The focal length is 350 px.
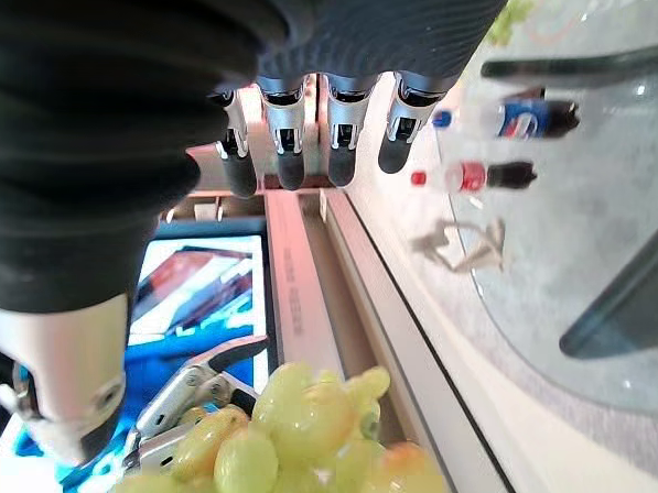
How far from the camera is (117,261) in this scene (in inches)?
2.35

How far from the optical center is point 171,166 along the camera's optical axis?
0.198 ft

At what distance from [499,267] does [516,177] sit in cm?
19.9

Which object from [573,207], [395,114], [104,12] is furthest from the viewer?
[573,207]

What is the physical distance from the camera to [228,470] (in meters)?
0.095

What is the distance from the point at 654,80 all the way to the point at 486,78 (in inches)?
13.27

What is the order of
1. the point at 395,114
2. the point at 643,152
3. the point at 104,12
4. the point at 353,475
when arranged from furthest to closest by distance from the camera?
the point at 643,152, the point at 395,114, the point at 353,475, the point at 104,12

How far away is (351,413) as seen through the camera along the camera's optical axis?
0.117 meters

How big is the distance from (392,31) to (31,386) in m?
0.103

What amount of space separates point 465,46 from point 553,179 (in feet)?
2.024

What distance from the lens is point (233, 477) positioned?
0.307 feet

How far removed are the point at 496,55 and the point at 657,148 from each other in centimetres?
37.3

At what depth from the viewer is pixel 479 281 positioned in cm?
80.8

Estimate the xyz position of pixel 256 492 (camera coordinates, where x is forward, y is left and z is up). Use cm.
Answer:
(9.4, 2.0, -6.9)

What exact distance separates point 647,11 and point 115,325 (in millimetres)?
674

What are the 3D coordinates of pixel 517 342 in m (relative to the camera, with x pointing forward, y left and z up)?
(0.714, -0.386, -0.199)

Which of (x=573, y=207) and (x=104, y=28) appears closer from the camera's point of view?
(x=104, y=28)

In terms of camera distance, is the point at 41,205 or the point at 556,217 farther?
the point at 556,217

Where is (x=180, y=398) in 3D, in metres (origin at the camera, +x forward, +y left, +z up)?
(0.171, 0.076, -0.078)

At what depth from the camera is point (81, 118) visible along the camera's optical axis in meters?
0.042

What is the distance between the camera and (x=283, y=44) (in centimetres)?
7.2

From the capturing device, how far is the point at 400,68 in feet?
0.340

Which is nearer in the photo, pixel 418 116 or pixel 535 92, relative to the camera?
pixel 418 116
